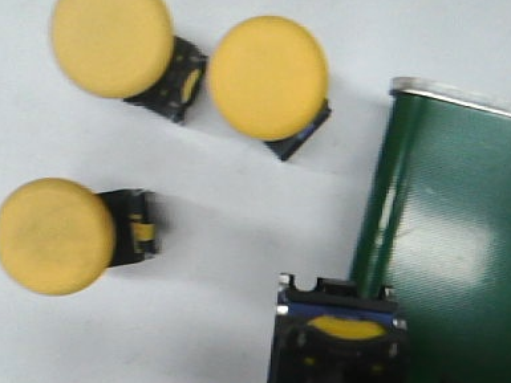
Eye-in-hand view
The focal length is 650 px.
the yellow button at pixel x=266, y=73 grasp width (centimeters) = 3.7
the yellow button at pixel x=266, y=73 depth estimate (centimeters) = 20.6
